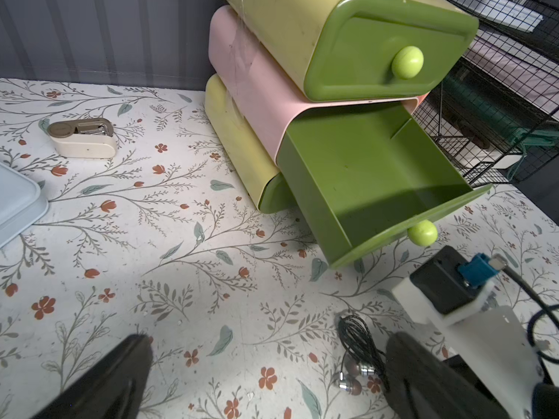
Prompt: find the forward offset of the small beige stapler at pixel (82, 138) from the fingertips along the gripper's axis
Response: Still 23.0cm.

Prompt: find the forward offset of the top drawer at pixel (390, 44) from the fingertips along the gripper's axis
Response: Still 17.2cm.

Prompt: how much to move the arm left or right and up or down so it lines up with the small beige stapler at pixel (82, 138)
Response: 21.3cm to the left and 2.0cm up should do it.

Prompt: What's the lateral misalignment of the top drawer at pixel (390, 44) relative to the jaws?
Response: 10.1cm to the right to line up with the top drawer at pixel (390, 44).

Prompt: Need the vertical delta between the gripper's pointing axis and the top drawer at pixel (390, 44) in end-effector coordinates.
Response: It's 10.5cm up.

